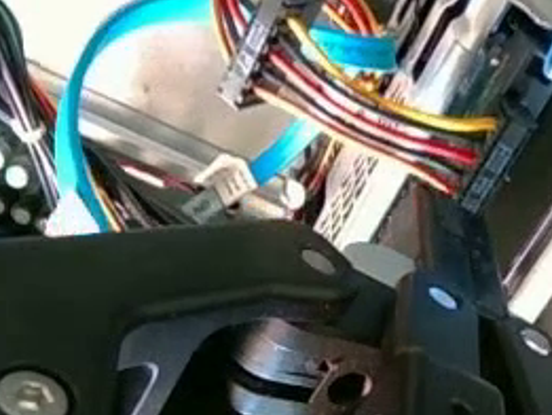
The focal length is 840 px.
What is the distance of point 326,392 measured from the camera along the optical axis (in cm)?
11.2

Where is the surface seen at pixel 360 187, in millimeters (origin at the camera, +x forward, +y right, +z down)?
(197, 20, -5)

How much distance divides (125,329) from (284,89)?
8.0 centimetres

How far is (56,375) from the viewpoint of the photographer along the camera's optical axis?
0.252 ft

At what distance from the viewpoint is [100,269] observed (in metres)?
0.093

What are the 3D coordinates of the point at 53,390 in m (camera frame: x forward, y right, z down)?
(0.075, -0.019, 0.016)

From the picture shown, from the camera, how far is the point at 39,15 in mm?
314

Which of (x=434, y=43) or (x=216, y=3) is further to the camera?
(x=434, y=43)

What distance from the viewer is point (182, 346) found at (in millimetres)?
98

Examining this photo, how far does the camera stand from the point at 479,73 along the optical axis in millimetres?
164

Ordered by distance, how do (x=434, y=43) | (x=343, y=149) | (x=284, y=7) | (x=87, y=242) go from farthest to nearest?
(x=343, y=149) > (x=434, y=43) > (x=284, y=7) > (x=87, y=242)

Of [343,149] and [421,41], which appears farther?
[343,149]

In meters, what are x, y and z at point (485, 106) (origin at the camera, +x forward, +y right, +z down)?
(0.159, 0.040, -0.019)

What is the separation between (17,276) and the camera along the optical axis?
0.087 m

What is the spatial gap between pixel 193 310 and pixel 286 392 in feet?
0.077

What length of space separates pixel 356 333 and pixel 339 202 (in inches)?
3.96

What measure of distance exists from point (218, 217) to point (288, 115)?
6.4 cm

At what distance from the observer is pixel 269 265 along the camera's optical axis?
10.8cm

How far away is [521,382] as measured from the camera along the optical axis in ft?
0.363

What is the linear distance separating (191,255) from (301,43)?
0.212 feet

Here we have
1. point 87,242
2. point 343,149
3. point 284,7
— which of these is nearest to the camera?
point 87,242

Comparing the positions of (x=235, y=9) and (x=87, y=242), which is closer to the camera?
(x=87, y=242)
